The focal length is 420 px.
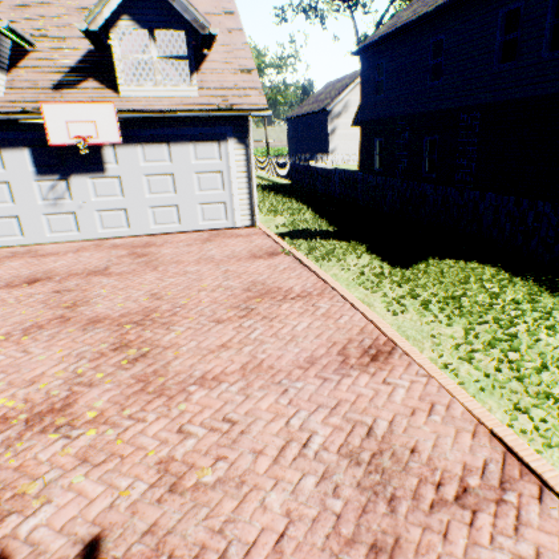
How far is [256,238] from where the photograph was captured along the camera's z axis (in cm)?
1286

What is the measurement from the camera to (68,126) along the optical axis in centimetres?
1200

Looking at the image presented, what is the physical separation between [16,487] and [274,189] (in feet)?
71.7

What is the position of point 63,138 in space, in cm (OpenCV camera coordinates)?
(-569, -369, 1205)

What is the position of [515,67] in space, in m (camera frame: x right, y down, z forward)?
(7.16, -6.36, 12.75)

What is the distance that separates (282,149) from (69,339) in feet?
232

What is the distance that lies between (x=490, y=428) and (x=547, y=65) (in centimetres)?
1170

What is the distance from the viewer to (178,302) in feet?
26.5

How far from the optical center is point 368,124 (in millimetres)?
23202

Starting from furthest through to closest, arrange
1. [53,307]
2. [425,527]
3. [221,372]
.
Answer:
[53,307], [221,372], [425,527]

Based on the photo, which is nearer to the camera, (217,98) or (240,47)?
(217,98)

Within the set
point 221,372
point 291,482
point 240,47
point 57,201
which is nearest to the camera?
point 291,482

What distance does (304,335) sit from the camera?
6.53m

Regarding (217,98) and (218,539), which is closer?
(218,539)

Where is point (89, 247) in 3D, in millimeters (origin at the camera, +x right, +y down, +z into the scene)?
(-5350, -859, 12647)

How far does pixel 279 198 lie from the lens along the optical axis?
755 inches

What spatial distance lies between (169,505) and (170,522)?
0.59 ft

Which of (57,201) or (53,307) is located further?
(57,201)

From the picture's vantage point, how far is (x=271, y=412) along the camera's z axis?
4.78 m

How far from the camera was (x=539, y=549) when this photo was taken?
3.06 meters

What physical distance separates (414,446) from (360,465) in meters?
0.63

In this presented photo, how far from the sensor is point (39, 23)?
14232 millimetres

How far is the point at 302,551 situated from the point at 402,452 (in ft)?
4.76
